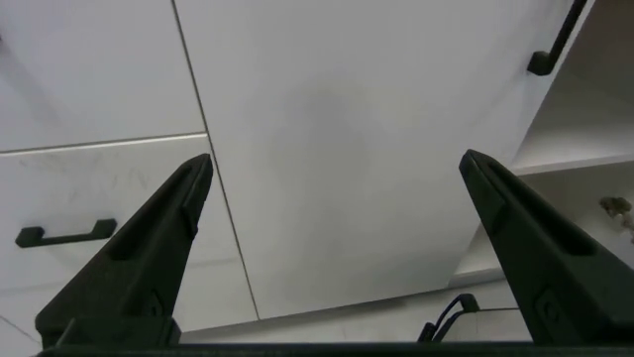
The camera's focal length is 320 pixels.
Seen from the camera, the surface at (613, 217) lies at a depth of 675 mm.
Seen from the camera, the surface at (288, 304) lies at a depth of 609 mm.
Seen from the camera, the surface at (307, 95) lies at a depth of 334 mm.
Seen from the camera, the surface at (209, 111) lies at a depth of 329 mm.
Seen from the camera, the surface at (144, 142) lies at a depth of 342 mm.
